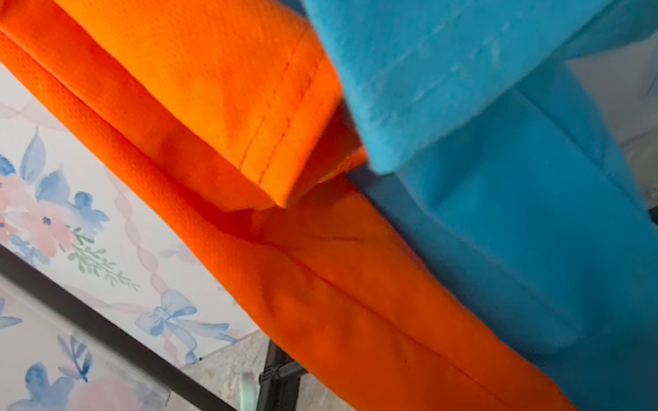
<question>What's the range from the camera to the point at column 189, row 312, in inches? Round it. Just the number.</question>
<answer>36</answer>
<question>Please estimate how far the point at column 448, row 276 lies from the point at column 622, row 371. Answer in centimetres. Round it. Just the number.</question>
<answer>10</answer>
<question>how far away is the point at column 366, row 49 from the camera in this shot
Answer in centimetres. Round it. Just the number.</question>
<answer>9</answer>
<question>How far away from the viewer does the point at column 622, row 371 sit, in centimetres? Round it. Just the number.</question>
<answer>32</answer>
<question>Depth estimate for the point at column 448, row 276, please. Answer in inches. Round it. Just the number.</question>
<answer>12</answer>
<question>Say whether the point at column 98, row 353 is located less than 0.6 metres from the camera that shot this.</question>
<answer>no</answer>
